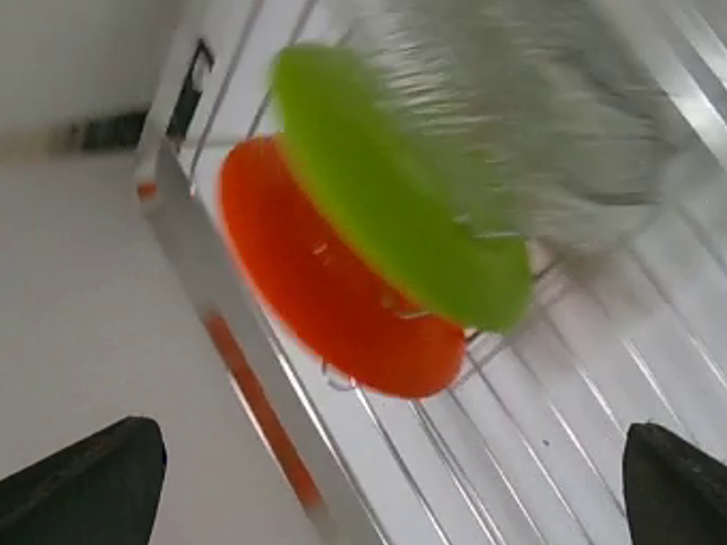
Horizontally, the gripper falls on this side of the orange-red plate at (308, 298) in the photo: right
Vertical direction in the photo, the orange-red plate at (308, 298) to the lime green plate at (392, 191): up.
